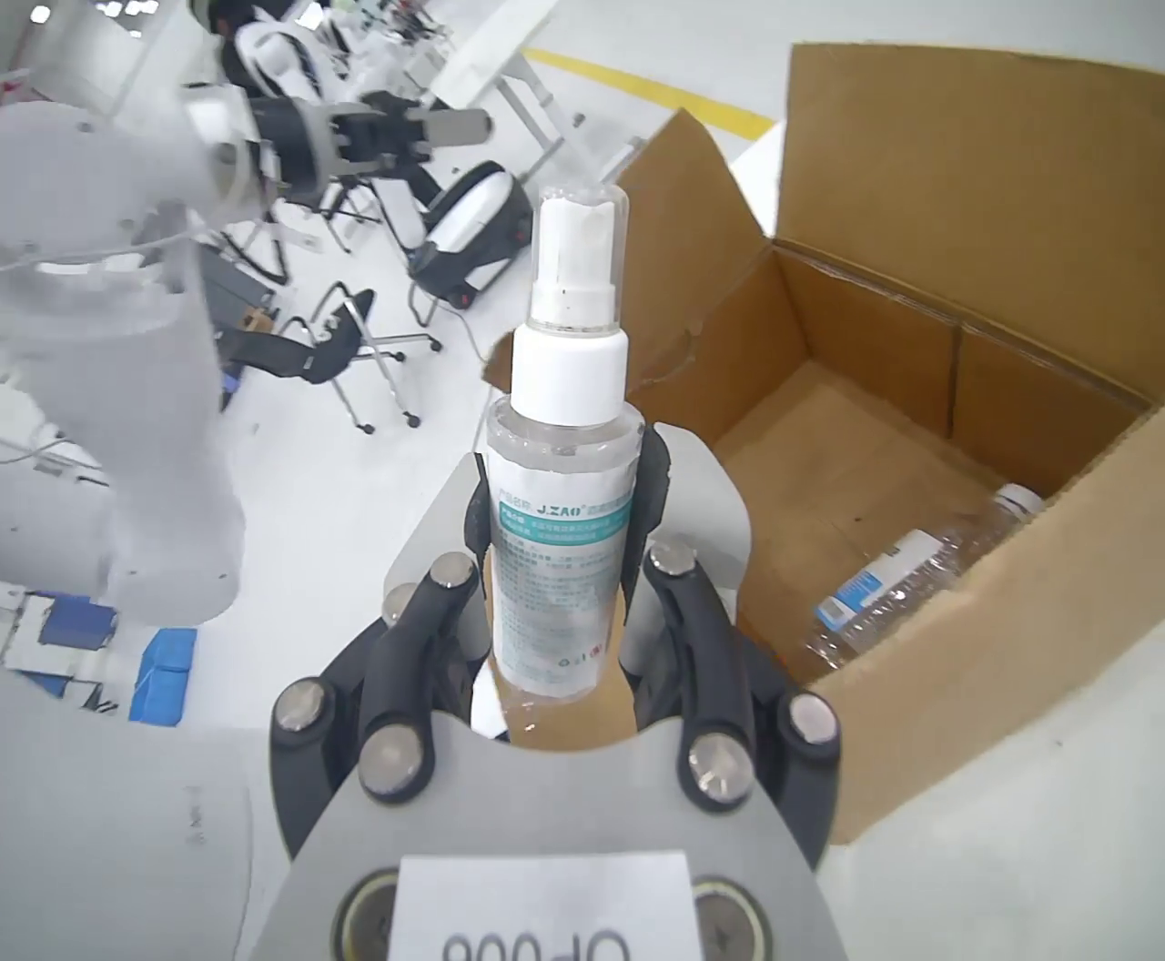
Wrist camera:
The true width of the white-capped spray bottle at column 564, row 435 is 3.5 centimeters.
